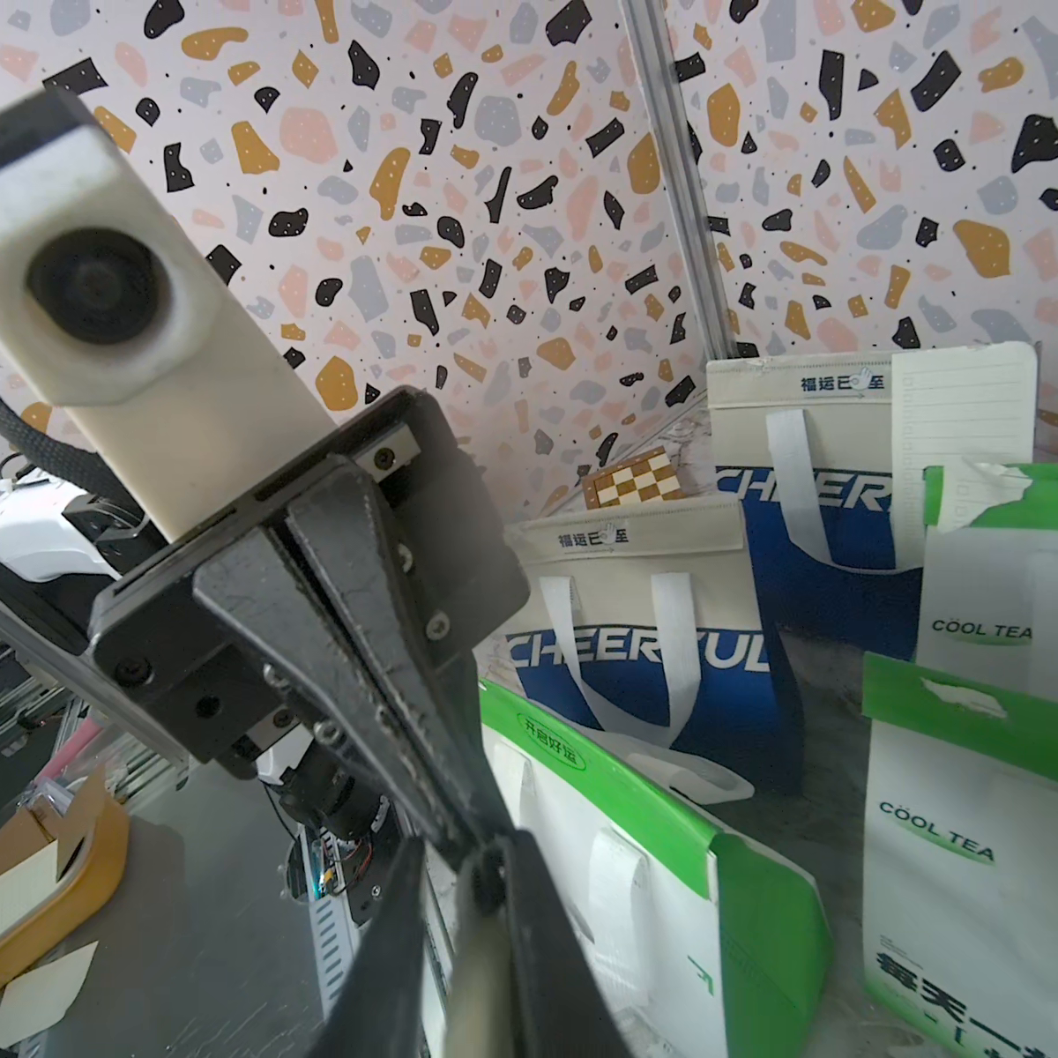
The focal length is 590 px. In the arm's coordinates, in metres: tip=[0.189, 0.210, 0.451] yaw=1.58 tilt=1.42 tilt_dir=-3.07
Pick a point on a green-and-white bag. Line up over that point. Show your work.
Green-and-white bag: at (696, 916)
Where the gripper would land: (473, 863)
Gap right in the image ≈ 0.012 m
Gap up in the image ≈ 0.068 m, after correcting for the viewing angle (in raw pixels, the point is below the landing spot)
Image right, in the arm's axes = (cos(yaw), sin(yaw)) = (cos(1.58), sin(1.58)) = (-0.009, 1.000)
Image up, in the arm's axes = (-sin(yaw), cos(yaw)) = (-1.000, -0.009)
Move = gap right × image right + gap up × image up = 0.012 × (-0.009, 1.000) + 0.068 × (-1.000, -0.009) = (-0.068, 0.011) m
New position = tip + move = (0.189, 0.210) + (-0.068, 0.011) = (0.121, 0.221) m
Distance to move = √((-0.068)² + 0.011²) = 0.069 m
Lined up before the move (within 0.02 m)? 0.069 ≥ 0.02, so no
